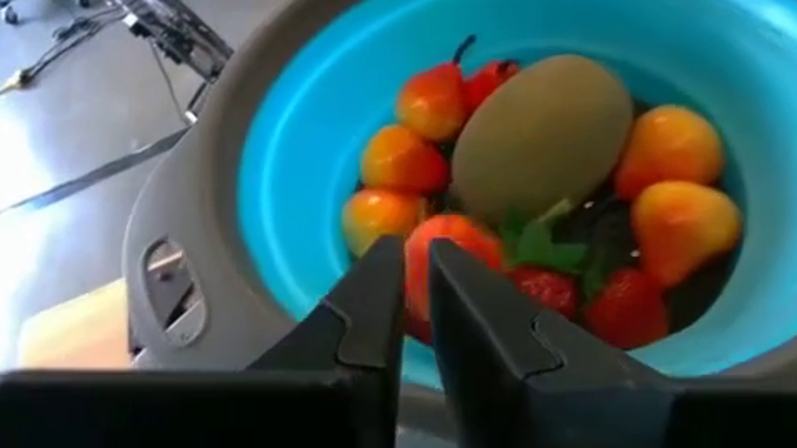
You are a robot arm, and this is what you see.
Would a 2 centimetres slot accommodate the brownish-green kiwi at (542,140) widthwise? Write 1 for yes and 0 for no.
0
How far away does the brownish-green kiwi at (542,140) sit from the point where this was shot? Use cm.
Approx. 18.0 centimetres
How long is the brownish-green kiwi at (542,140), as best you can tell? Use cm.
Approx. 7.1 centimetres
